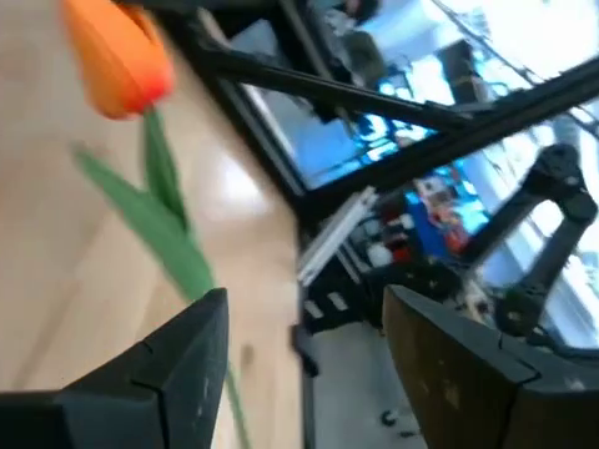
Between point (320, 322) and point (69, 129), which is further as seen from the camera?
point (320, 322)

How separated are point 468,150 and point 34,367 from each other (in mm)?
440

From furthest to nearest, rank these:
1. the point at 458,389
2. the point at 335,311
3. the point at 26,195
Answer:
1. the point at 335,311
2. the point at 26,195
3. the point at 458,389

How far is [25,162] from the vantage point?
191 millimetres

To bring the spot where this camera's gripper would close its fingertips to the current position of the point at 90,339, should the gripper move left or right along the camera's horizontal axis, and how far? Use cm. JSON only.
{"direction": "left", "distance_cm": 10.1}

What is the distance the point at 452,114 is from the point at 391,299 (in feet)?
1.32

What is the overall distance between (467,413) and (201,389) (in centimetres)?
4.8

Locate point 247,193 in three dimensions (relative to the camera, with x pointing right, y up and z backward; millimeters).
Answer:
(-57, 33, -433)

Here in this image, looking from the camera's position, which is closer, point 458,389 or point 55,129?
point 458,389

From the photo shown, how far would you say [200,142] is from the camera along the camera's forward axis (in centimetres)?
38.2

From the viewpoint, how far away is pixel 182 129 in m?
0.36

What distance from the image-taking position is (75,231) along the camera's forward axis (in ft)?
0.66

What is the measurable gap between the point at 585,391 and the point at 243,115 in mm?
452

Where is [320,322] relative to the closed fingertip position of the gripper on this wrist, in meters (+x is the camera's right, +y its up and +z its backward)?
(0.030, -0.134, -0.527)

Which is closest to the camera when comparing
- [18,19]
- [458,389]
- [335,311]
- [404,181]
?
[458,389]

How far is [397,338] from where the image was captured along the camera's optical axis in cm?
10.0

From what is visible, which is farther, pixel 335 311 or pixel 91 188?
pixel 335 311

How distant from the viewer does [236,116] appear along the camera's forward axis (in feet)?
1.52

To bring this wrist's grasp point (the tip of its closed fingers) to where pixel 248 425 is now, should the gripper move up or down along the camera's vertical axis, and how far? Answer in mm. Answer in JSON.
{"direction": "down", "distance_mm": 118}

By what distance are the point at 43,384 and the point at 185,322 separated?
12.0cm

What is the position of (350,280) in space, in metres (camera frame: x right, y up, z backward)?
(0.074, -0.083, -0.611)

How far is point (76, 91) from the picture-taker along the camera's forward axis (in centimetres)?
24.8

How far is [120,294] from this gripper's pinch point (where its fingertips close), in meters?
0.14

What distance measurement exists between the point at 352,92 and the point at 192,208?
23.9 centimetres

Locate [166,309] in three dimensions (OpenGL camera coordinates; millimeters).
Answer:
(-82, -53, -243)

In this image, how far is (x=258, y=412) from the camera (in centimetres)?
28.9

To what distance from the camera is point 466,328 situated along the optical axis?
0.08 m
